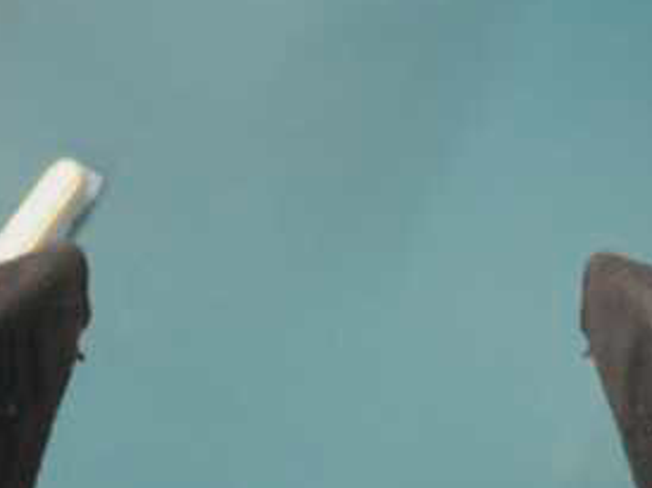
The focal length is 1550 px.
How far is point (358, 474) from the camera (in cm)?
31.1
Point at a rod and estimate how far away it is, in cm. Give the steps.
Position in the image: (46, 208)
Opposite edges: (19, 200), (76, 240)
Size in pixels = sqrt((76 - 19)**2 + (240 - 200)**2) = 70 px
Real size ~ 1.4 cm
Distance = focal length * real size / size in pixels = 1550 * 1.4 / 70 = 31.0 cm
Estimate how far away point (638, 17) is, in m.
0.37
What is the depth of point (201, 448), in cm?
30.5
